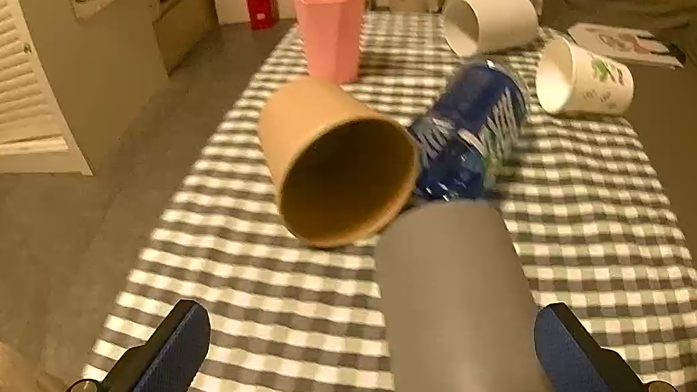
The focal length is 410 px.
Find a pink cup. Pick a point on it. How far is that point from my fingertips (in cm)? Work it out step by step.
Where the fingertips would meet: pixel (368, 297), depth ~ 13.1 cm
Pink cup: pixel (328, 7), depth ~ 34.0 cm
Forward = object depth - fingertip depth = 34.0 - 13.1 = 20.9 cm
Right of the fingertips ~ -3.6 cm
Down from the fingertips ~ -20.0 cm
Straight-line distance = sqrt(forward**2 + right**2 + down**2) = sqrt(20.9**2 + (-3.6)**2 + (-20.0)**2) = 29.2 cm
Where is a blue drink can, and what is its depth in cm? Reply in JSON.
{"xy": [472, 127], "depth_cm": 23.9}
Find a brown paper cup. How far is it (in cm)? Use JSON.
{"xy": [343, 166], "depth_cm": 30.0}
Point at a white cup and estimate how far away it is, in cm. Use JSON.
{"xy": [575, 79], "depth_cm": 31.1}
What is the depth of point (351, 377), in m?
0.192
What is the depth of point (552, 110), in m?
0.350
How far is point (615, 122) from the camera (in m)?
0.349
